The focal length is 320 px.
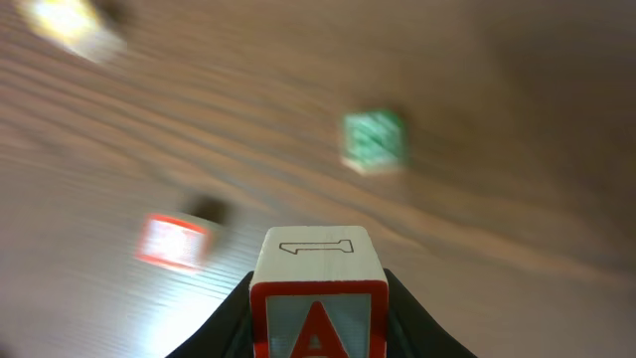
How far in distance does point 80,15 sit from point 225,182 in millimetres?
146

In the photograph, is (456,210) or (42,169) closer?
(456,210)

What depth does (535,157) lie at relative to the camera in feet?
0.71

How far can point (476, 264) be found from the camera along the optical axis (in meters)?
0.21

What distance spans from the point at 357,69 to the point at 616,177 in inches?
7.38

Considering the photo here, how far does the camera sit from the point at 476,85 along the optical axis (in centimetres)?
22.3

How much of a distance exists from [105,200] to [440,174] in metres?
0.24

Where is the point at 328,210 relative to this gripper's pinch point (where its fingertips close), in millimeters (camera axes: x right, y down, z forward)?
(9, -12, 127)

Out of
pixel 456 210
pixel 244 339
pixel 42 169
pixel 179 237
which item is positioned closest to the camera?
pixel 244 339

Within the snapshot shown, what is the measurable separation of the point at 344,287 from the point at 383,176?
15.8 centimetres

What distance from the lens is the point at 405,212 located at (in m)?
0.22

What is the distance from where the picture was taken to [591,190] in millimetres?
212

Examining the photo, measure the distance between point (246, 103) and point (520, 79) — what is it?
0.19 m

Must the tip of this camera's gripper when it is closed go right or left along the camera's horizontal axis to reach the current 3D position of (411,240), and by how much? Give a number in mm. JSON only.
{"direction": "right", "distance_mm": 65}

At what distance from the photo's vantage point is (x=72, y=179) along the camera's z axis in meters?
0.24

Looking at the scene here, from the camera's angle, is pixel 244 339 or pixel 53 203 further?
pixel 53 203

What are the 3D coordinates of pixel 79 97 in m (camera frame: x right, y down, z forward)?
(-0.178, -0.060, 0.241)

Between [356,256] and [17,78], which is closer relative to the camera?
[356,256]

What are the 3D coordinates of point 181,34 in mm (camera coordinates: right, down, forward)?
(-100, -107, 239)

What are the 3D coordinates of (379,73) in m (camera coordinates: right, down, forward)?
(0.045, -0.074, 0.228)

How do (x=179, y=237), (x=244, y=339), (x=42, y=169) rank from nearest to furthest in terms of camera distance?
(x=244, y=339) → (x=179, y=237) → (x=42, y=169)

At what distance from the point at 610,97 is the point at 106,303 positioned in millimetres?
377

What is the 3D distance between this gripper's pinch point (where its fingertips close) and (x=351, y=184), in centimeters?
13.4

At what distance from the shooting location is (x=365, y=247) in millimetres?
86

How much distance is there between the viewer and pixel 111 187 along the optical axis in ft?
0.77

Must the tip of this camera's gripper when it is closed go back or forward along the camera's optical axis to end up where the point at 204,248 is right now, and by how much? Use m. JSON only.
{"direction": "forward", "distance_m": 0.113}

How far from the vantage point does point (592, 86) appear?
0.22 meters
